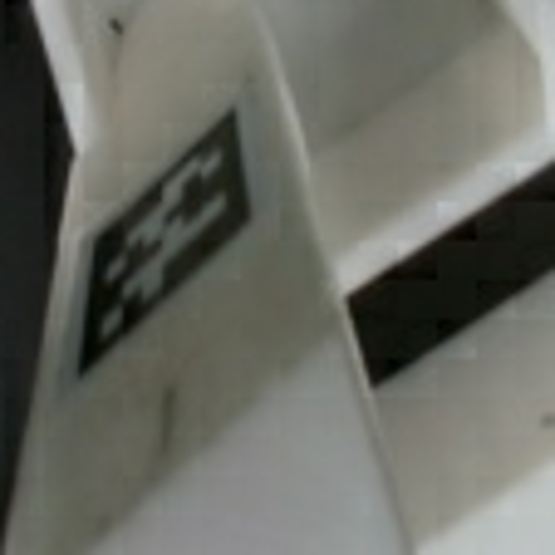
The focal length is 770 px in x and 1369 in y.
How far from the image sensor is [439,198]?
12.6cm

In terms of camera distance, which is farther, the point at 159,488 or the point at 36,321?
the point at 36,321

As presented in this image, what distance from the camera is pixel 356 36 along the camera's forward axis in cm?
14.5

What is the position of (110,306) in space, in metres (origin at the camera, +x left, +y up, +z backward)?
(0.018, -0.002, -0.083)

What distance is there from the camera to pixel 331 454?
61 mm

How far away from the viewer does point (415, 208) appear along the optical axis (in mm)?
127

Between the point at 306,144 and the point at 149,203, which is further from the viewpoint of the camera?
the point at 306,144

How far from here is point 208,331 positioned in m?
0.069

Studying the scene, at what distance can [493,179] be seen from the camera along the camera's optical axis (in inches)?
4.96

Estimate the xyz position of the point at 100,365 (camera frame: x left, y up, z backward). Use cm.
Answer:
(1.8, -0.5, -7.7)

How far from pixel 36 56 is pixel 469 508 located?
0.090 meters

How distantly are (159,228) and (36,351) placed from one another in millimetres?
76

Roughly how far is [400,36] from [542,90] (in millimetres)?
27

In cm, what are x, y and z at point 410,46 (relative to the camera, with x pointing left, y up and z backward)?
(-2.5, 2.4, -14.7)

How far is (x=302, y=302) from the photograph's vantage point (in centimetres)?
6.4

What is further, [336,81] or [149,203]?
[336,81]

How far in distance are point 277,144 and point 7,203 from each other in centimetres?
8.1

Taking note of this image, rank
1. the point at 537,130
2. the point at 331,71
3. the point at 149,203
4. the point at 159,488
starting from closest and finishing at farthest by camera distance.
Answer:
the point at 159,488 < the point at 149,203 < the point at 537,130 < the point at 331,71

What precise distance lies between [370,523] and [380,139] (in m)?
0.085

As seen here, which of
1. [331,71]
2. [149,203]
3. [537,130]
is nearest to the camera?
[149,203]

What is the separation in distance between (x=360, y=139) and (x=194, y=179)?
6.3 cm

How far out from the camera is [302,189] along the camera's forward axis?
7.5 cm

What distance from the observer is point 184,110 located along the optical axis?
0.344 ft
